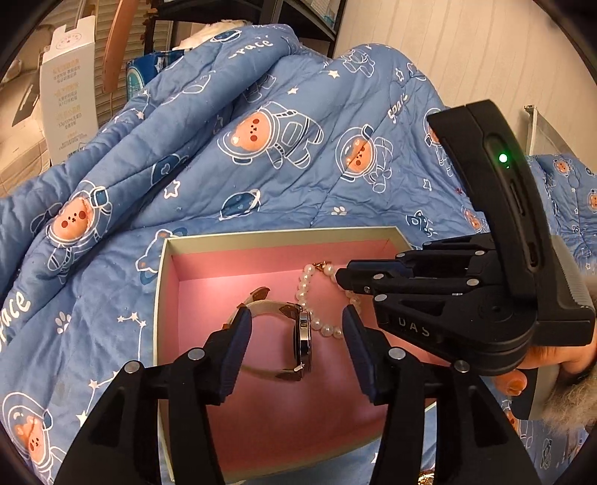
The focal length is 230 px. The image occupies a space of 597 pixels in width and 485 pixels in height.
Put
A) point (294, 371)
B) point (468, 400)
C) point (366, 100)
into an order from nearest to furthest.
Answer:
point (468, 400) < point (294, 371) < point (366, 100)

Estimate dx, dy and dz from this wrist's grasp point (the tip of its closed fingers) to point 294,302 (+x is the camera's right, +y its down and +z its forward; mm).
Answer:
(-3, 8, 55)

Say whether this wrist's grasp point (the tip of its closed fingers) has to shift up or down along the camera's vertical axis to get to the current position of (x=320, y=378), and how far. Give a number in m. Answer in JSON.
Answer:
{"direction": "down", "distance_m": 0.056}

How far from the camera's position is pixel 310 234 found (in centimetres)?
18.1

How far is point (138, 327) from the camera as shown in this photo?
0.437 feet

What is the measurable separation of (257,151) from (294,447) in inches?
10.24

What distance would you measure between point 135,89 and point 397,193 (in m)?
0.535

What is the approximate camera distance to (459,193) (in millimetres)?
383

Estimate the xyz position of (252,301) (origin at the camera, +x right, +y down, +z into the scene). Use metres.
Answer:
(-0.034, 0.036, 0.162)

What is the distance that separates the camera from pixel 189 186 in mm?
211

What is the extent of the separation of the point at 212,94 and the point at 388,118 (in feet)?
0.797

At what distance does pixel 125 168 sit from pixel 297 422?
0.808 feet

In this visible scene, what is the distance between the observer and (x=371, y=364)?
0.072 meters

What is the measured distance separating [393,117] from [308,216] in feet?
0.676

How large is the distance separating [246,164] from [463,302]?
8.85 inches

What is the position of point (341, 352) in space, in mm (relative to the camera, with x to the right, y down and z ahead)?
(33, 78, 162)

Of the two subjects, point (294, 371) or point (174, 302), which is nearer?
point (294, 371)

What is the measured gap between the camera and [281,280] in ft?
0.650

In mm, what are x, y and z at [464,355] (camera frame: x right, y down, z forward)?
(66, 41, 66)

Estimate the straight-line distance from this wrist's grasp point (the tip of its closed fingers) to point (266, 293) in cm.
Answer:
5.1

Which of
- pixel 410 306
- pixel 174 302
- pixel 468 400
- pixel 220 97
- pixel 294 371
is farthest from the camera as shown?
pixel 220 97

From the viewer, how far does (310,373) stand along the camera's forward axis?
5.75 inches

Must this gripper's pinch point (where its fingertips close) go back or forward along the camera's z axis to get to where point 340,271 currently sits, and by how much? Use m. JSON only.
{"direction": "forward", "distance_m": 0.052}

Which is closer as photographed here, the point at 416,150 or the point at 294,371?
the point at 294,371

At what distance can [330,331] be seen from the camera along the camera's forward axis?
0.169m

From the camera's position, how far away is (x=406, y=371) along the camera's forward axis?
0.063 m

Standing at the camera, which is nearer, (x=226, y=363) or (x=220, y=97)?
(x=226, y=363)
